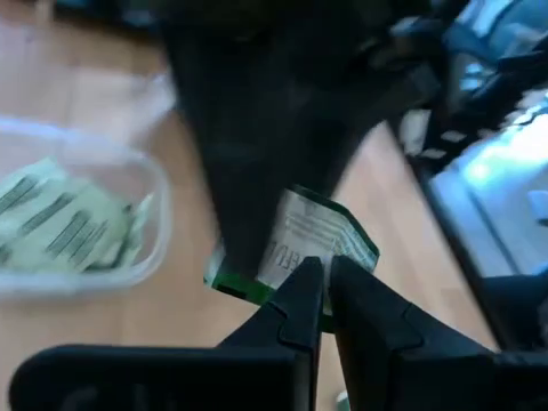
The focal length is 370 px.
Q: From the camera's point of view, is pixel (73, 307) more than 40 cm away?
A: No.
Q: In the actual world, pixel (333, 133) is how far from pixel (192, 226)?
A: Best guess: 18.4 cm.
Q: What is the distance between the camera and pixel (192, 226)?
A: The camera is 28.2 cm from pixel (192, 226).
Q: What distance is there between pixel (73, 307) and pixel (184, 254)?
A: Roughly 7.7 cm.
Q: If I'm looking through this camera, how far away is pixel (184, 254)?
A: I'd say 26.6 cm.
